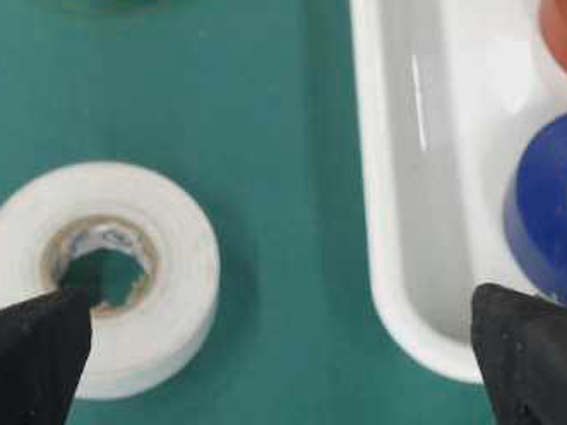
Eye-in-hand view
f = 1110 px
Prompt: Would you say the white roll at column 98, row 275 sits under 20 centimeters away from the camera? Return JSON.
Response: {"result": false}

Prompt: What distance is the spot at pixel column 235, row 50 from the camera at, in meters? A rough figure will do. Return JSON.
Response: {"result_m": 0.41}

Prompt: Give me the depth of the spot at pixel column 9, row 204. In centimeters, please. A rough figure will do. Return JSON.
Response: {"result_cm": 35}

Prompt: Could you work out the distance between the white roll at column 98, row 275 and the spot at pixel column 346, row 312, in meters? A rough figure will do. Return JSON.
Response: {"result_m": 0.08}

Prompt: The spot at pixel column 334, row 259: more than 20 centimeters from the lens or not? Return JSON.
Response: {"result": true}

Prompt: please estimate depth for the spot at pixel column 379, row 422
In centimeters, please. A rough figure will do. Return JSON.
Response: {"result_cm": 34}

